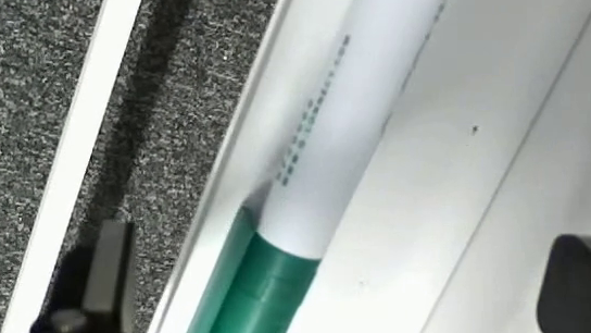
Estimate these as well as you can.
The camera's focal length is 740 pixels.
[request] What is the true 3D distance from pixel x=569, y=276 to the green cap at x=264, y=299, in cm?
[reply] 6.2 cm.
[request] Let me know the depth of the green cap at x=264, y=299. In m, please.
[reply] 0.164 m.
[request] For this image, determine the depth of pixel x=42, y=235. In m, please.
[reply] 0.636 m.
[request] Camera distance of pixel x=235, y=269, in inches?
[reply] 6.4 in.
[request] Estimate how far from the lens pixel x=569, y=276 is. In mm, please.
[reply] 163 mm.
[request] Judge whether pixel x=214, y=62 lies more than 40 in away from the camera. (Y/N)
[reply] N.
